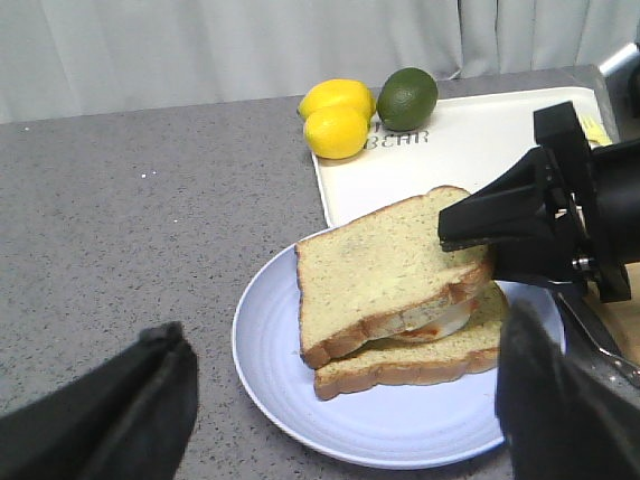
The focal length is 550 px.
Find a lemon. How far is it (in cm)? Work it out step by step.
Position in the image: (337, 129)
Opposite edges: (303, 132), (366, 132)
Span in pixels = 366 - 303 = 63 px
Real span ~ 6.8 cm
Depth = focal length * real span / span in pixels = 550 * 6.8 / 63 = 59.4 cm
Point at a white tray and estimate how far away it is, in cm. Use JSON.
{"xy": [473, 137], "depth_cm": 64.3}
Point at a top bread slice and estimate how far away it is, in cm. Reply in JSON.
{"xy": [376, 274], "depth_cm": 36.1}
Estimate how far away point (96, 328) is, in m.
0.421
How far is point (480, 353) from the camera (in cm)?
35.9
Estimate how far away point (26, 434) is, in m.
0.069
